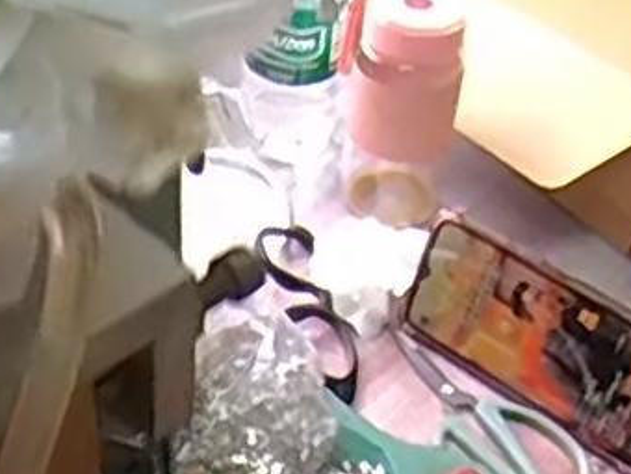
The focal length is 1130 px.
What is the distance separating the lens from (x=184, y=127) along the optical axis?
0.149 m

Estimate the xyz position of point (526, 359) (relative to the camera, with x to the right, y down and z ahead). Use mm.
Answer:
(117, 68, 626)

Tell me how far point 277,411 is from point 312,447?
0.022 m

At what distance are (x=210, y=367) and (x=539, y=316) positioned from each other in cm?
19.2

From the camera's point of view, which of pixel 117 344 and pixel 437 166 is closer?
pixel 117 344

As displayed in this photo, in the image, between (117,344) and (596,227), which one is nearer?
(117,344)

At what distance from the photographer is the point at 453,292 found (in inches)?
25.19

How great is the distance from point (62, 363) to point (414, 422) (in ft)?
1.486

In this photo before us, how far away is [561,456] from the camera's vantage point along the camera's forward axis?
1.990 feet

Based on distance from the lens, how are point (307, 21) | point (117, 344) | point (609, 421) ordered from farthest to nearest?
point (307, 21)
point (609, 421)
point (117, 344)

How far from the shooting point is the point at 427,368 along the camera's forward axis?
2.122 feet

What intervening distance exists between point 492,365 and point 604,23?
559 mm

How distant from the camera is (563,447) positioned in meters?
0.609

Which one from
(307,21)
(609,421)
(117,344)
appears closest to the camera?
(117,344)

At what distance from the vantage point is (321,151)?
0.795 m

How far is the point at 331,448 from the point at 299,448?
0.017m

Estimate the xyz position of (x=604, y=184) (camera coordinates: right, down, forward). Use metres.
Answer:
(0.183, -0.032, 0.725)

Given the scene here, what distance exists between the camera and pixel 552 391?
62.1cm

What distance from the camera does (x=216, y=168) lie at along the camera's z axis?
30.82 inches

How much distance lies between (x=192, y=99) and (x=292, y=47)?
590 millimetres

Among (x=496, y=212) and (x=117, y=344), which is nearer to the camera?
(x=117, y=344)

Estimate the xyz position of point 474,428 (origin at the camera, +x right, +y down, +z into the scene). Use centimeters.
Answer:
(8.7, 10.5, 61.2)

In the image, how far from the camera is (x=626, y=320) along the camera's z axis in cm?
58.2
